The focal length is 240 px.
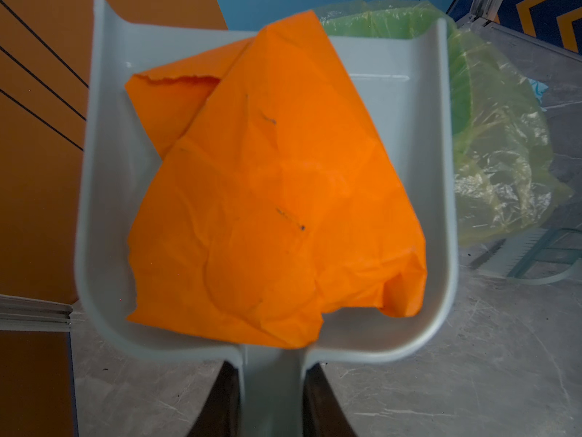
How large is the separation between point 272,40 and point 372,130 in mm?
39

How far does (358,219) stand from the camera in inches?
2.87

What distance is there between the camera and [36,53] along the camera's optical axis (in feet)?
0.82

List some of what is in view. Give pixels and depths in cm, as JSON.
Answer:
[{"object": "big orange paper scrap", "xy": [270, 189], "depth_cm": 6.6}, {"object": "grey dustpan", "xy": [418, 113], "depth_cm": 10.5}]

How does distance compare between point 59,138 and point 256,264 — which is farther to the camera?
point 59,138

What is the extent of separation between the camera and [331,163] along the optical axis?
0.235ft

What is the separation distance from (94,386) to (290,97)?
2.049 ft

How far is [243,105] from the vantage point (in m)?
0.07

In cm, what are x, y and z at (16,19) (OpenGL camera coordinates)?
(-28.7, 19.4, -22.8)

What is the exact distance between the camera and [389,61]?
10.5cm

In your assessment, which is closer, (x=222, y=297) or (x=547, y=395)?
(x=222, y=297)

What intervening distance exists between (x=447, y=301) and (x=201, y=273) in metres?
0.08

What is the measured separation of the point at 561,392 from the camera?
327mm

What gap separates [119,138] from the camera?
90 millimetres

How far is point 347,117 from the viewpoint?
0.07 m

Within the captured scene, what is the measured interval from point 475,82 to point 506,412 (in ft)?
1.20

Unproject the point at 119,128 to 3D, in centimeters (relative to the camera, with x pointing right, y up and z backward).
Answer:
(-6.7, 3.3, -9.0)
